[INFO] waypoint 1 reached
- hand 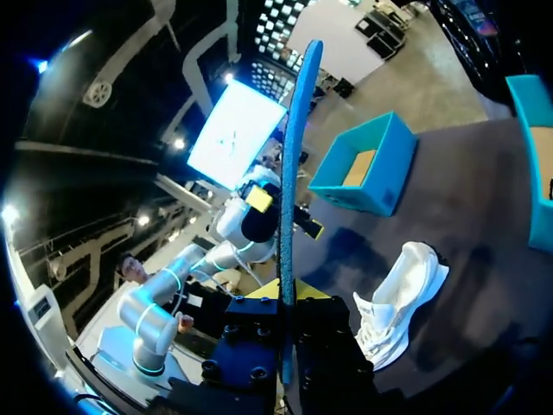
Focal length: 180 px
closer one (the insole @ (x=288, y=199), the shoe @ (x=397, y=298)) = insole
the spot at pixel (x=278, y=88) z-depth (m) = 5.52
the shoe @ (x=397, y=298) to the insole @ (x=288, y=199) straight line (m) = 0.35
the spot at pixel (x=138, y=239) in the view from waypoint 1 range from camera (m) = 4.81
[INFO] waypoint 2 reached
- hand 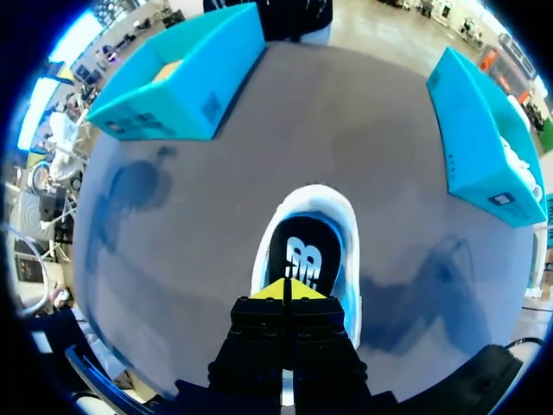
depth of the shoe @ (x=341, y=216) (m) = 0.12
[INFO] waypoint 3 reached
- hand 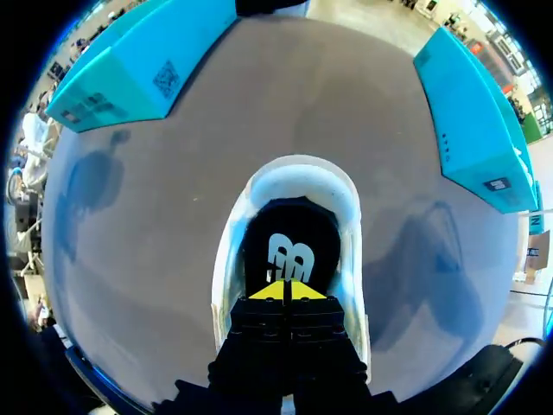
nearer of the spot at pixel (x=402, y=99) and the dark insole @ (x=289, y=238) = dark insole @ (x=289, y=238)
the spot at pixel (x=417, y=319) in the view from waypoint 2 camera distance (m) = 0.19
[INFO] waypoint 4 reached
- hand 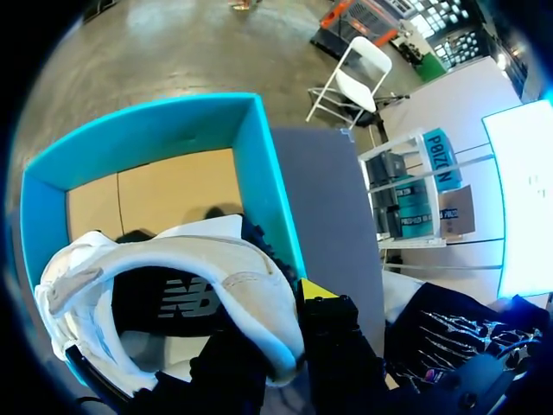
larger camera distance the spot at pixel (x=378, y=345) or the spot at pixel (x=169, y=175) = spot at pixel (x=378, y=345)
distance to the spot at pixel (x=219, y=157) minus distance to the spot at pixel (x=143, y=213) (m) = 0.07
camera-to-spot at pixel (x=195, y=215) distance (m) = 0.25
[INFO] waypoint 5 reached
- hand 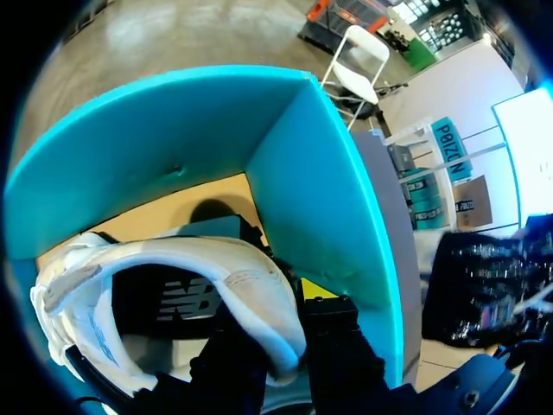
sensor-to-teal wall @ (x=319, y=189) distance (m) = 0.10
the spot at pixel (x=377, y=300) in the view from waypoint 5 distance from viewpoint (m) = 0.08
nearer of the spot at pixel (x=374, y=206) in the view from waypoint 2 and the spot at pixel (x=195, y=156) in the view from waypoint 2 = spot at pixel (x=374, y=206) in the view from waypoint 2
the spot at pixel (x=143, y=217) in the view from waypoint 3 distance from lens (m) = 0.17
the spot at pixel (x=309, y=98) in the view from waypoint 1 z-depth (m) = 0.07
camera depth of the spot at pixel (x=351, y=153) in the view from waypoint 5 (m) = 0.07
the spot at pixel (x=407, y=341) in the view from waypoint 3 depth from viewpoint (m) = 0.17
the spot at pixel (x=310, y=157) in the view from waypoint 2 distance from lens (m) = 0.25
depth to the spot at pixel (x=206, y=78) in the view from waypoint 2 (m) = 0.19
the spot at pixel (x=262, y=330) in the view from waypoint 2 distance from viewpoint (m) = 0.07
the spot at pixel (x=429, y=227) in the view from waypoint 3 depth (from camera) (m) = 0.19
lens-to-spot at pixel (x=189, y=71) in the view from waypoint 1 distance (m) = 3.48
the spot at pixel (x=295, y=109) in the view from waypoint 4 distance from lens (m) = 1.37
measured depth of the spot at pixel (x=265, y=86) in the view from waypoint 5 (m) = 0.07
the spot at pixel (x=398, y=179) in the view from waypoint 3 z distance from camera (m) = 0.19
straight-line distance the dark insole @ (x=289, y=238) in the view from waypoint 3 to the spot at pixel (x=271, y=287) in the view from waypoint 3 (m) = 0.03
